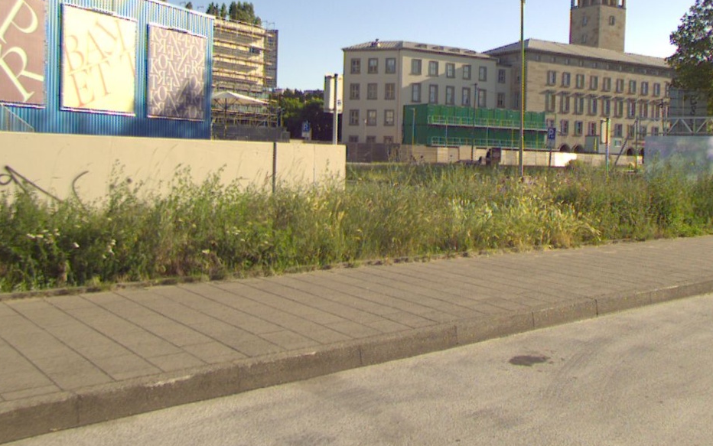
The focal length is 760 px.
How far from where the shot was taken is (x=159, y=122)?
37979 millimetres

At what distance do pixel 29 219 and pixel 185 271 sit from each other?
151cm

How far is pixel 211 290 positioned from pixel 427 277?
2.28 metres

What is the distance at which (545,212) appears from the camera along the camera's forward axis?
11.4m

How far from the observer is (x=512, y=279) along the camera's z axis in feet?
26.2

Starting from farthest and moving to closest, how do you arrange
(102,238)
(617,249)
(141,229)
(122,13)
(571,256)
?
(122,13) > (617,249) > (571,256) > (141,229) > (102,238)

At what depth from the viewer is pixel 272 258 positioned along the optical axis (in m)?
8.02

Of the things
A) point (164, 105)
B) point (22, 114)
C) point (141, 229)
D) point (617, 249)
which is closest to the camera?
point (141, 229)

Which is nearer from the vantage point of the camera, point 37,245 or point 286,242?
point 37,245

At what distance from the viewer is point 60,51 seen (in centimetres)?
3217

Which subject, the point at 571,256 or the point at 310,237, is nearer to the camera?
the point at 310,237

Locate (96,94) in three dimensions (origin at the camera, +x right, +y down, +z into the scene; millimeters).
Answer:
(-11761, -5587, 34013)

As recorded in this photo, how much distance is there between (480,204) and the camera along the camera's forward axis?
11.5 meters

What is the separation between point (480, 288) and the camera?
24.2ft

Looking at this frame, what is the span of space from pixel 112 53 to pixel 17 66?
5.20 metres

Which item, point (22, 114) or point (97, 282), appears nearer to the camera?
point (97, 282)

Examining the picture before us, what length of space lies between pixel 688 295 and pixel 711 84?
199 feet

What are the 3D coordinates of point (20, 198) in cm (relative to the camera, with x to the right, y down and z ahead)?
(-306, -22, 695)

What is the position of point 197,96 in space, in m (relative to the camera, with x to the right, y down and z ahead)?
(-8.48, -6.49, 40.30)

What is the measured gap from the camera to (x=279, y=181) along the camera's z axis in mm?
9166

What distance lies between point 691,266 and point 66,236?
7242 mm

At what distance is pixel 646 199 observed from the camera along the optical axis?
13.4 metres

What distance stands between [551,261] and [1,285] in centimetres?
609
